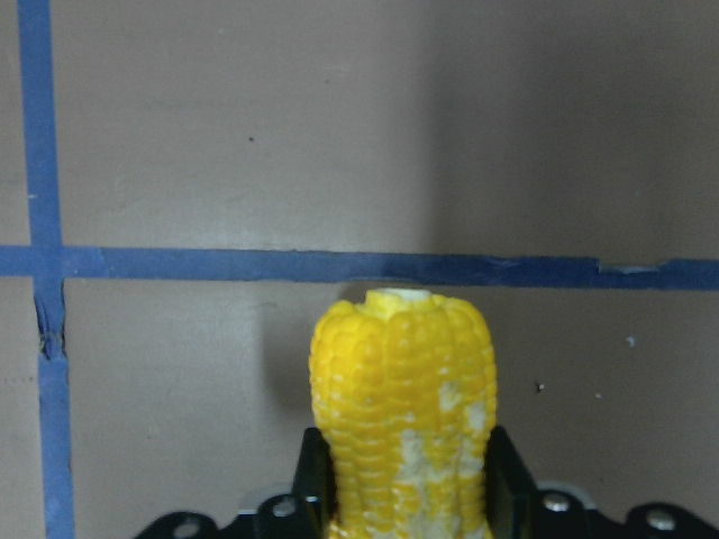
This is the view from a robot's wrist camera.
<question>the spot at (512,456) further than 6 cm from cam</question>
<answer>yep</answer>
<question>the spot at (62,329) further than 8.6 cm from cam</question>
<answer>yep</answer>
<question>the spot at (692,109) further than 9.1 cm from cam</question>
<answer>yep</answer>
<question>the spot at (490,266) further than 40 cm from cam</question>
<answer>nope</answer>
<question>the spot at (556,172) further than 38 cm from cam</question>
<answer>nope</answer>
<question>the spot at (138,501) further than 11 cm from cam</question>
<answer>yep</answer>
